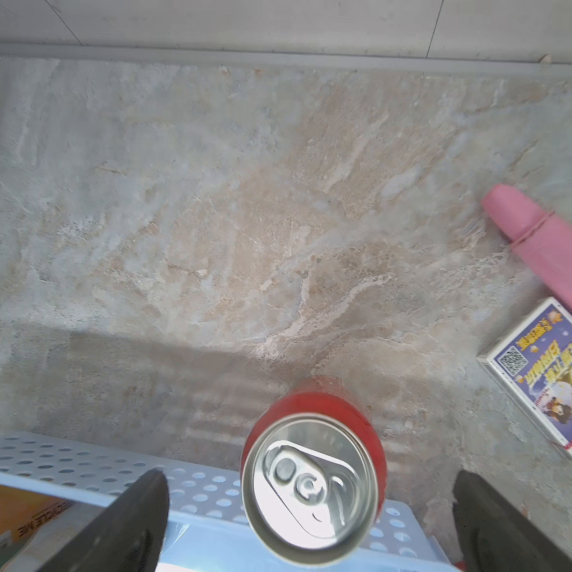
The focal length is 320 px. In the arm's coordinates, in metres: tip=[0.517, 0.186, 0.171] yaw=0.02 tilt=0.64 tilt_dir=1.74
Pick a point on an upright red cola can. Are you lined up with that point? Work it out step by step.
Upright red cola can: pixel (310, 490)
Where the gripper would land if it went straight down: (321, 452)
Error right in the image ≈ -0.005 m
Error up in the image ≈ -0.013 m
Image right, in the arm's axes = (cos(yaw), sin(yaw)) = (cos(0.02), sin(0.02)) = (1.000, 0.020)
Image up, in the arm's axes = (-sin(yaw), cos(yaw)) = (-0.020, 1.000)
Move = error right * image right + error up * image up = -0.005 * (1.000, 0.020) + (-0.013) * (-0.020, 1.000) = (-0.005, -0.013) m
Goal = tip + move = (0.517, 0.186) + (-0.005, -0.013) = (0.512, 0.173) m
Distance to move = sqrt((-0.005)^2 + (-0.013)^2) = 0.014 m
Lined up (within 0.02 m)? 0.014 < 0.02, so yes
